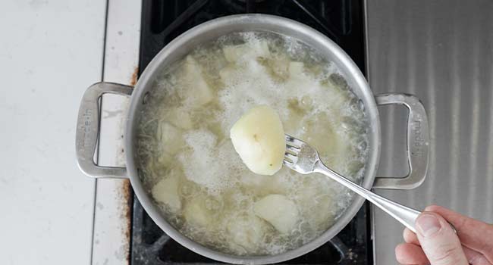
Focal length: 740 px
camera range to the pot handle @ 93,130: 72.1 centimeters.
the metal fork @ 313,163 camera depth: 72.8 centimeters.
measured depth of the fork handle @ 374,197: 68.8 centimeters.
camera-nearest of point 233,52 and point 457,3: Point 233,52.
